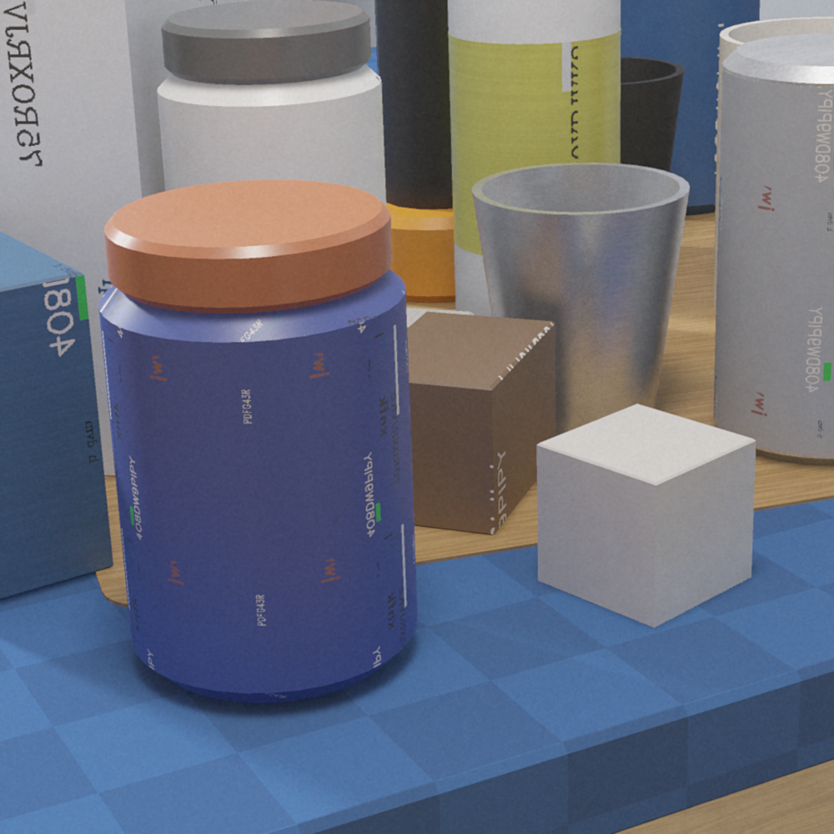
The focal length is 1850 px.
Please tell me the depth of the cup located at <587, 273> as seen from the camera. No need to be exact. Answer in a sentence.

The cup located at <587, 273> sits about 56cm away.

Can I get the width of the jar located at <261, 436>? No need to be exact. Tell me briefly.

7cm

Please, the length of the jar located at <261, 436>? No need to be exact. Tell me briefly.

Roughly 13cm.

